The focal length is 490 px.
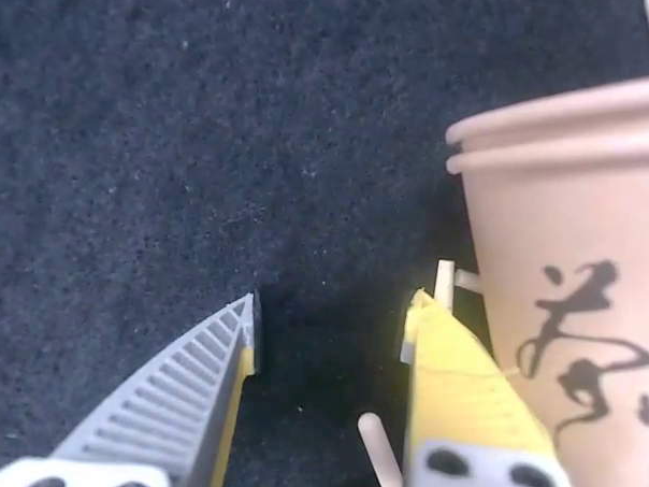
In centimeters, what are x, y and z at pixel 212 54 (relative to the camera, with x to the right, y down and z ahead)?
(-2.6, -4.4, 11.4)

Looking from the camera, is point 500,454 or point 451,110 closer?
point 500,454

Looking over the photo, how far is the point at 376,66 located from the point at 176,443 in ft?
0.304

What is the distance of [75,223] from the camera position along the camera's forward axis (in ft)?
0.377

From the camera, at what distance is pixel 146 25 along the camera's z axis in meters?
0.112

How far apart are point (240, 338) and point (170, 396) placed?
2.1cm

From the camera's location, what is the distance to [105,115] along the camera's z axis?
113 millimetres

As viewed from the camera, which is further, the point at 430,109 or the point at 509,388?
the point at 430,109

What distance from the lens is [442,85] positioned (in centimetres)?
12.1

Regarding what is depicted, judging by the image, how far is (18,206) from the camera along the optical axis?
0.370 ft

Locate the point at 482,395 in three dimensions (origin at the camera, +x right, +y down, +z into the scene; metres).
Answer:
(0.029, 0.028, 0.091)

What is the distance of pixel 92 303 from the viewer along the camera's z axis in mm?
117

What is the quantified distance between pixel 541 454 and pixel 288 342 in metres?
0.064

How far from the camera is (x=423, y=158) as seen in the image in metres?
0.123

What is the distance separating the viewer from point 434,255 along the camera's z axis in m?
0.127

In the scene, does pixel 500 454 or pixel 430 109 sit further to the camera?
pixel 430 109

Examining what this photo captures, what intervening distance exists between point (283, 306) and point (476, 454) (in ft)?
0.195

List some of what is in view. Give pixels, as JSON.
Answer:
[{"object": "printed cup", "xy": [570, 291]}]
